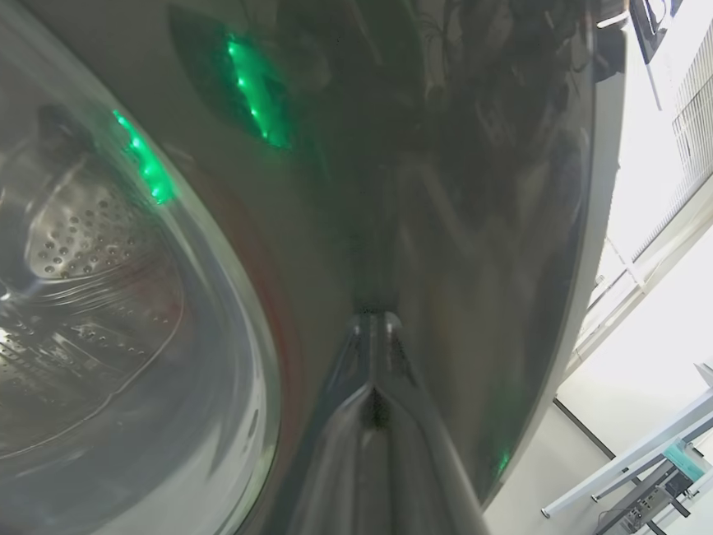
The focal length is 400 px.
(1) Need depth of point <655, 254> from the camera. (in feet)
Solution: 8.4 ft
(2) Estimate the distance between the camera and point <689, 514>. (in feet)
Solution: 3.2 ft
(3) Camera-to-point <686, 210> range? (in feet)
Solution: 8.2 ft
(4) I'd like the distance from the camera to point <664, 285>. (in feet)
Solution: 8.0 ft
(5) Can you tell me whether point <637, 377> or point <655, 510> is closer to the camera?
Solution: point <655, 510>
(6) dist point <689, 514> to point <686, 210>? (in feet)
Solution: 7.3 ft
